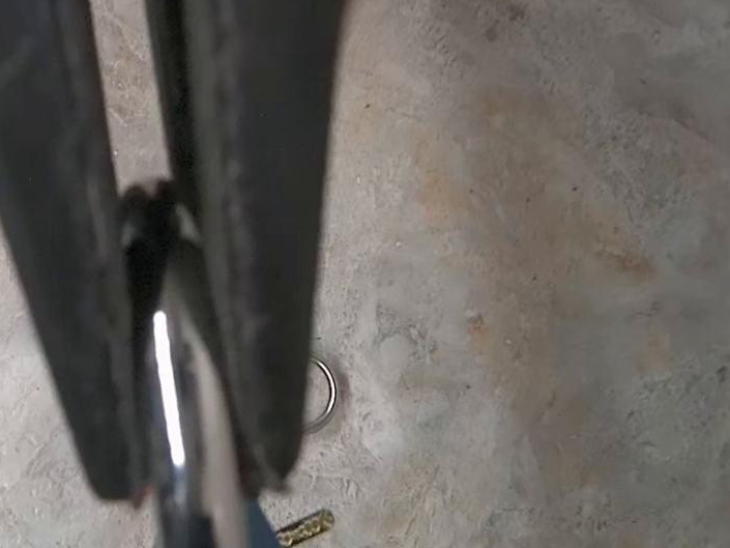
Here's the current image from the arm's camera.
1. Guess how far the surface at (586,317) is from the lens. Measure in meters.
approximately 0.294 m
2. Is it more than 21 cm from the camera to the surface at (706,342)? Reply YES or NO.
YES
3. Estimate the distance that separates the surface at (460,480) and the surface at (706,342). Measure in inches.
approximately 4.1 in
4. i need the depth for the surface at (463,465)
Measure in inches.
approximately 10.9 in
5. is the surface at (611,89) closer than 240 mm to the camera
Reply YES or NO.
NO
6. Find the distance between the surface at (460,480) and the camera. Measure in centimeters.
approximately 27.5 cm
